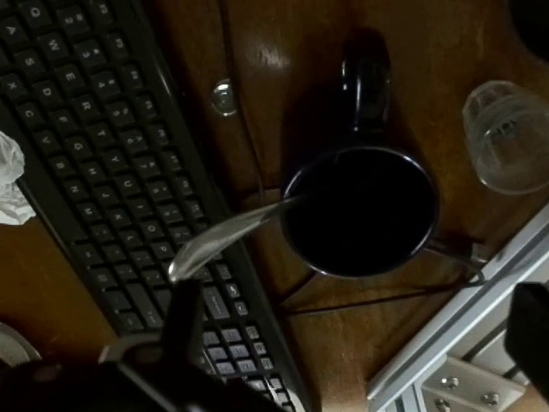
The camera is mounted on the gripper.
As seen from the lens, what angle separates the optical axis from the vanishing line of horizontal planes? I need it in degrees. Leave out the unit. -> 57
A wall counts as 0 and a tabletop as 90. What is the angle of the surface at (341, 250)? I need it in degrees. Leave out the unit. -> 33
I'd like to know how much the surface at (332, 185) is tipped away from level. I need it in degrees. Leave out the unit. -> 50
